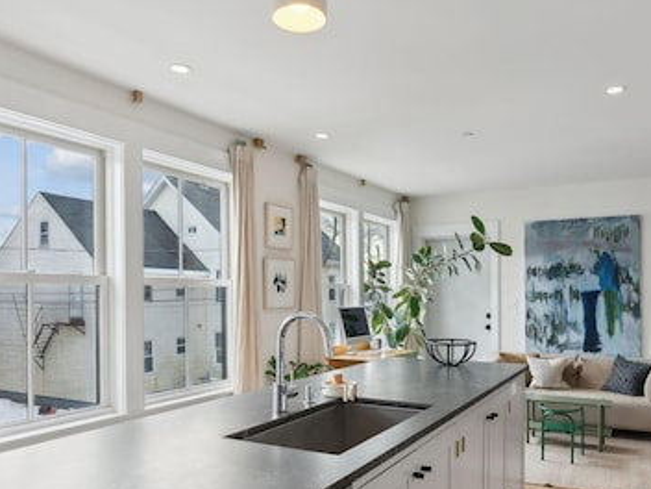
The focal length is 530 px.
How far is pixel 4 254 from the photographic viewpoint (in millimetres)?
2975

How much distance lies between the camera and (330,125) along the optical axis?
4027mm

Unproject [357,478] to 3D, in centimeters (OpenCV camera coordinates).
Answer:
(8, 57, 123)

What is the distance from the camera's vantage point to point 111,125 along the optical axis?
11.0 feet

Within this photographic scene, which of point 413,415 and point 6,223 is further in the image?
point 6,223

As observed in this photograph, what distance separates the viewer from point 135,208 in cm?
348

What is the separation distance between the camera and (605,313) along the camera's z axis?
5.52 meters

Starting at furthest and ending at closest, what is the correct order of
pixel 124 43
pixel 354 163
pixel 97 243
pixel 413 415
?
1. pixel 354 163
2. pixel 97 243
3. pixel 124 43
4. pixel 413 415

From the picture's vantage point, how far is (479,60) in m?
2.86

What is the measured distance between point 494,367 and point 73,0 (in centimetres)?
266

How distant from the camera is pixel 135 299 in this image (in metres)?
3.42

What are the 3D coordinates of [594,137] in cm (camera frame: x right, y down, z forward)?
(220, -86, 418)

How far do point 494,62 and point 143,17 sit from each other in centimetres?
174

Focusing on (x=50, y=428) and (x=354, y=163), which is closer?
(x=50, y=428)

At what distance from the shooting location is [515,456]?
2717 mm

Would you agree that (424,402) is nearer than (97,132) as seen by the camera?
Yes

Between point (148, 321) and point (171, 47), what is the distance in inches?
68.5

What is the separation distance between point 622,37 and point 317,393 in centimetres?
222

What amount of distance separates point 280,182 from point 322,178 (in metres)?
0.75

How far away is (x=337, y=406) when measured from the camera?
206 cm

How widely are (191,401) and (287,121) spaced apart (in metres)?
2.10

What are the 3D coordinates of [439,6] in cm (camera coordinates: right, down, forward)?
(50, -101, 235)

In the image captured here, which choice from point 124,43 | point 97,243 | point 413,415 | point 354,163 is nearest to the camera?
point 413,415
